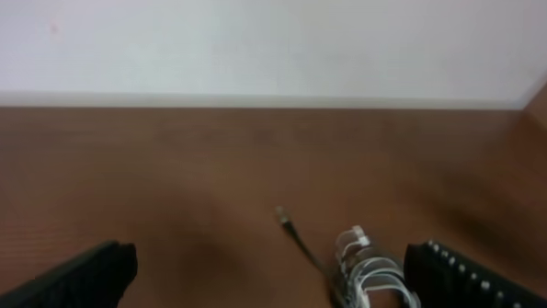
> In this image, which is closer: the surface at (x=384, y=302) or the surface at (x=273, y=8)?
the surface at (x=384, y=302)
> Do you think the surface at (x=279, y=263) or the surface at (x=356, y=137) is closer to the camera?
the surface at (x=279, y=263)
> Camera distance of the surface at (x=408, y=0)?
approx. 61.9cm
